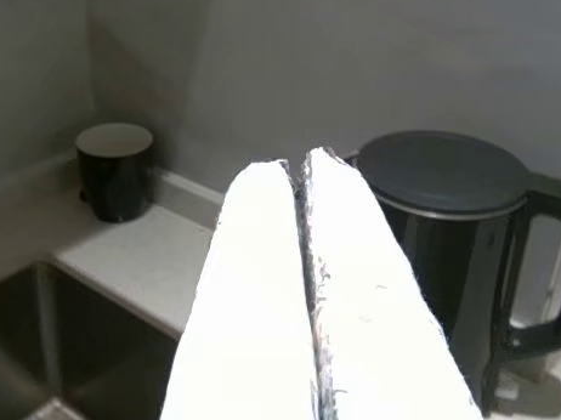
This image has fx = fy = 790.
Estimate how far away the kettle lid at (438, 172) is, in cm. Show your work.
True size ~ 12.6 cm
Opposite edges: (356, 157), (527, 189)
Size in the image = sqrt((527 - 356)**2 + (189 - 157)**2) = 174 px
Distance from the camera = focal length * true size / size in the image = 790 * 12.6 / 174 = 57.2 cm
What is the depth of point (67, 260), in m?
0.89
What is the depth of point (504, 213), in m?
0.55
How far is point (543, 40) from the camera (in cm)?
60.8
